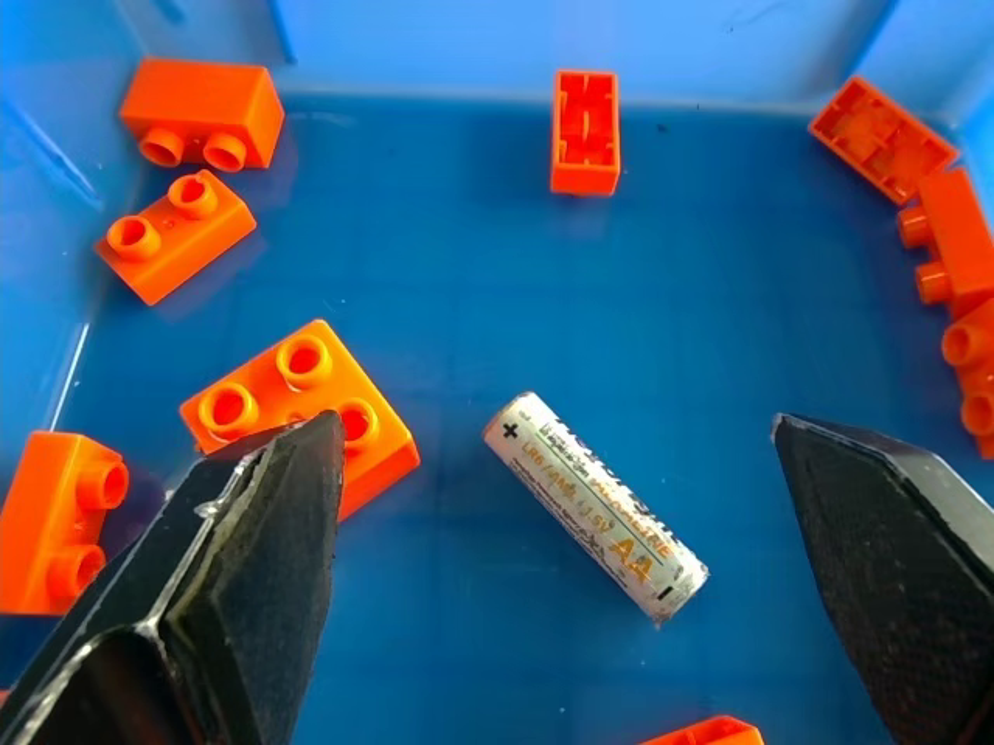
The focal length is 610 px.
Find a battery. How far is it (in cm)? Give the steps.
Location: (597, 508)
Opposite edges: (500, 411), (687, 601)
Size in the image = √((687 − 500)² + (601 − 411)²) = 267 px
Physical size ≈ 4.9 cm
Distance from the camera = focal length × physical size ÷ size in the image = 610 × 4.9 ÷ 267 = 11.2 cm
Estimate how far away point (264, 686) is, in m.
0.065
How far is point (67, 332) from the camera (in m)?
0.141
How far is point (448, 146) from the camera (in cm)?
16.6
